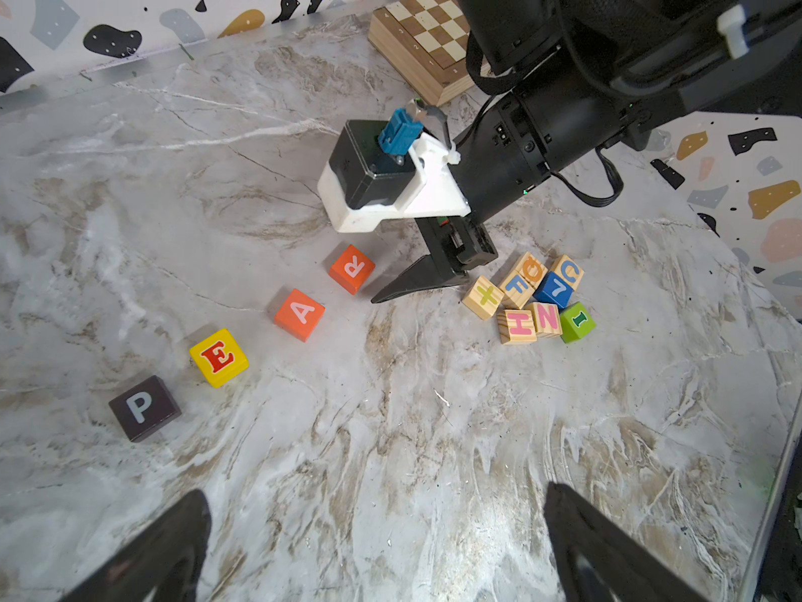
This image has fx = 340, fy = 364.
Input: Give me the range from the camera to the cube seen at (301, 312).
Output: 27 cm
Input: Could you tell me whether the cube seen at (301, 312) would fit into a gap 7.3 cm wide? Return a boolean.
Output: True
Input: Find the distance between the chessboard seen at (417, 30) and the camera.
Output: 40 cm
